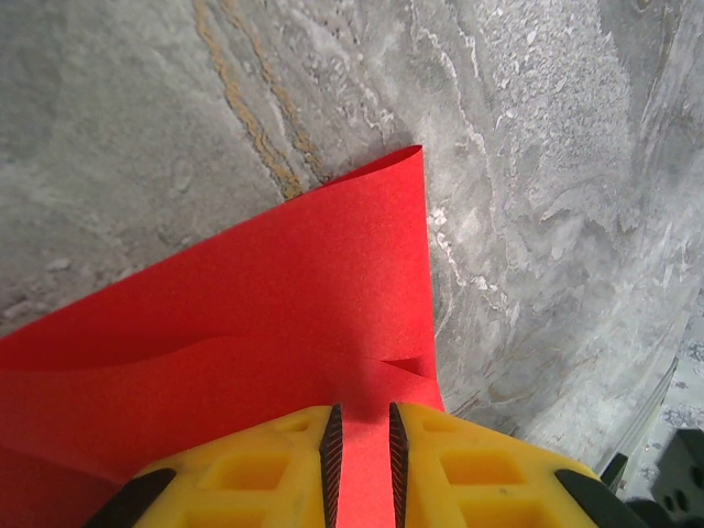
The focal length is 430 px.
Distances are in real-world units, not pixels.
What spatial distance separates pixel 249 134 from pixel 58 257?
0.093 feet

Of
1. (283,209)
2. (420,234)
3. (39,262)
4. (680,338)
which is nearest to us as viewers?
(39,262)

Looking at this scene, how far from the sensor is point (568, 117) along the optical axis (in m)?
0.13

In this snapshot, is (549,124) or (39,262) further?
(549,124)

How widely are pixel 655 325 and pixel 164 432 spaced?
409mm

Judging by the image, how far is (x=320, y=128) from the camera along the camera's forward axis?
0.07 meters

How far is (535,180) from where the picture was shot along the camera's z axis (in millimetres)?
125

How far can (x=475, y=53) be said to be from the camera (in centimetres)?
8.9

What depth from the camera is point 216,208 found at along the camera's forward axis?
0.06 meters

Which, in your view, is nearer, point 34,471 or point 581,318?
point 34,471

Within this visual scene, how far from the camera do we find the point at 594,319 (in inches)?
8.64

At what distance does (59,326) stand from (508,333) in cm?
13.0

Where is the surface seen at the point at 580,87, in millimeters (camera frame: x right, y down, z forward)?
(66, -52, 126)

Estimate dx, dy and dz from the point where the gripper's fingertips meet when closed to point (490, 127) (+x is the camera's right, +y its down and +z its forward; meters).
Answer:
(0.030, -0.067, 0.008)

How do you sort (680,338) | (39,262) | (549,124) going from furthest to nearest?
(680,338), (549,124), (39,262)

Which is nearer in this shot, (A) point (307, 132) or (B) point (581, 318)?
(A) point (307, 132)

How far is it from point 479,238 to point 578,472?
0.207 ft

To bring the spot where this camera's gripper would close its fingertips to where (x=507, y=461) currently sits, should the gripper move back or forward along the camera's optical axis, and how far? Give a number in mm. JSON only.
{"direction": "back", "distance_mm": 28}

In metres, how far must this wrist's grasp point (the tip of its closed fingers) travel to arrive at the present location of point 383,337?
0.02

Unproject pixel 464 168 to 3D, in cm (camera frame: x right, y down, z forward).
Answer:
(2.5, -2.2, 9.9)

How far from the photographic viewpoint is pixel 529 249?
0.14 m

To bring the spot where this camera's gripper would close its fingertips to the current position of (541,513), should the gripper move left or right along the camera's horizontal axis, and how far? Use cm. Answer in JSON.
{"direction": "right", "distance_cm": 2.2}

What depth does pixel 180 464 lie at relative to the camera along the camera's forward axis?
2.53 inches

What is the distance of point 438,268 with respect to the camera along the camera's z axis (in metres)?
0.10

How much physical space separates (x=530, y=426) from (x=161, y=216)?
0.650 feet

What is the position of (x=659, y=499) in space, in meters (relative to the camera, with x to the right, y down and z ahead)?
(0.117, 0.091, 0.166)

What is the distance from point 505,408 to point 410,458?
0.387ft
